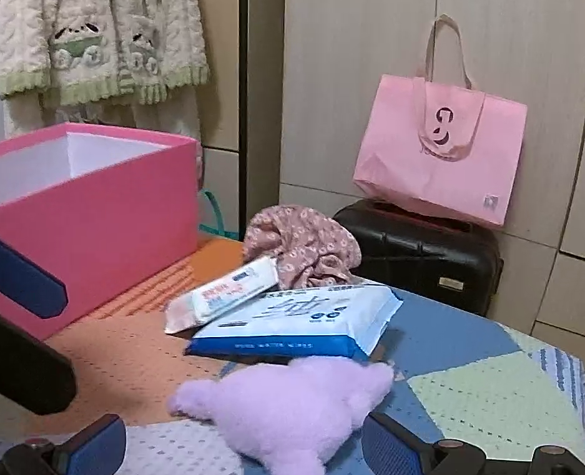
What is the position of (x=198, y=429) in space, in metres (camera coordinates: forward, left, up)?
(0.239, 0.052, -0.106)

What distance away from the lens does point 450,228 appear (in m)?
0.907

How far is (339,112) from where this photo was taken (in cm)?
106.4

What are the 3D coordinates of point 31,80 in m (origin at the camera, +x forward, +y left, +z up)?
(0.853, 0.542, 0.364)

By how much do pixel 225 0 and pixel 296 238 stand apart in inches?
41.84

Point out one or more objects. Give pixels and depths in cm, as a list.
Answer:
- pink box (75,221): 30.6 cm
- pink tote bag (437,158): 88.2 cm
- blue wipe pack (300,321): 27.2 cm
- black suitcase (431,252): 85.3 cm
- floral cloth (303,246): 37.6 cm
- hanging robe (100,2): 93.4 cm

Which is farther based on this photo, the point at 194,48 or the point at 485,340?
the point at 194,48

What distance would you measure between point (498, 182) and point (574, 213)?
251 millimetres

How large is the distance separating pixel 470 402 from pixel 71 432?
0.819 feet

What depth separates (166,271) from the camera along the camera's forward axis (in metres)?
0.409

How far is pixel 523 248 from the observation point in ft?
3.222

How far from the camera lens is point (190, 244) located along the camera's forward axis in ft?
1.433

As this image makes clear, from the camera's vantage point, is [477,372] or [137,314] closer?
[477,372]

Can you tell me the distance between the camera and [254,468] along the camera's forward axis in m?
0.217

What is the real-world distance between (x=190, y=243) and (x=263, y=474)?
0.263 m

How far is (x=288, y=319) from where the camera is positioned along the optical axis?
0.279 metres

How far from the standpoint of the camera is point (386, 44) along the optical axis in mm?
964

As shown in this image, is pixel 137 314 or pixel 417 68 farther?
pixel 417 68
